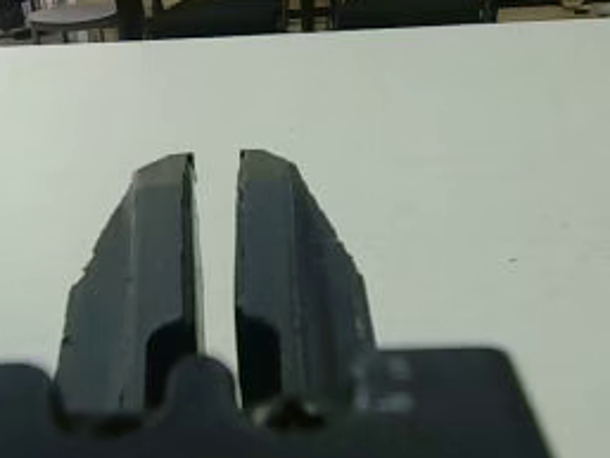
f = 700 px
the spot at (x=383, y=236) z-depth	320 millimetres
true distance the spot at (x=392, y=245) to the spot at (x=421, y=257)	15 millimetres
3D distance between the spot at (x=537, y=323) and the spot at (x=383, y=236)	81 millimetres
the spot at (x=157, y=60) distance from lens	613 millimetres
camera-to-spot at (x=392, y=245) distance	313 millimetres
